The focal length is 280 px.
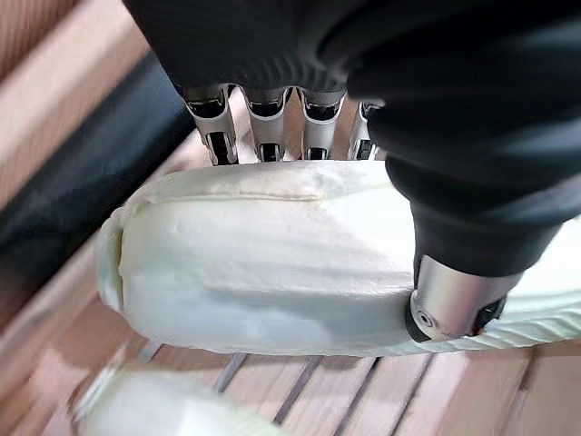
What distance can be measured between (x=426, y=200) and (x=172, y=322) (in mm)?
102

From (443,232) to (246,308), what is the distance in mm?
79

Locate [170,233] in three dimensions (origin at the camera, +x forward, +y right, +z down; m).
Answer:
(0.111, -0.049, 0.000)

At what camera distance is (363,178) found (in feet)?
0.409

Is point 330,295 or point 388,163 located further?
point 330,295

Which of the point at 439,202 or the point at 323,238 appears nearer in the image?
the point at 439,202

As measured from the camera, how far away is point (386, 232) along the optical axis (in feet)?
0.383

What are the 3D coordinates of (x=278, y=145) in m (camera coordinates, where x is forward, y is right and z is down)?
(0.164, -0.011, -0.051)

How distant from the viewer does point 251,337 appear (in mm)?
117

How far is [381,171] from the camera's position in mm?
125

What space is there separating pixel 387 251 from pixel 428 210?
5.3 cm

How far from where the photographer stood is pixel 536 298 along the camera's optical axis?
0.117m

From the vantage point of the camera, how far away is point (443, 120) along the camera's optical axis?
51 mm

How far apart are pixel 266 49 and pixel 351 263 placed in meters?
0.077

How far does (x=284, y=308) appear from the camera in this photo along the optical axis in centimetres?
11.6

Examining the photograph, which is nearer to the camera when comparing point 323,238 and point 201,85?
point 201,85

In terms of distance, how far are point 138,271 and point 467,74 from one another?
115 mm

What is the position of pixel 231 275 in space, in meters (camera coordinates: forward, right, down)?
(0.110, -0.025, 0.016)

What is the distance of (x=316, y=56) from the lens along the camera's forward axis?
0.061 m

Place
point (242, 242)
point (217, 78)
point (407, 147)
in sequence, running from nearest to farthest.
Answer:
point (407, 147), point (217, 78), point (242, 242)

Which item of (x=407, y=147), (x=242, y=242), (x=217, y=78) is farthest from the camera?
(x=242, y=242)

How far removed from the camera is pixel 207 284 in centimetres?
11.0
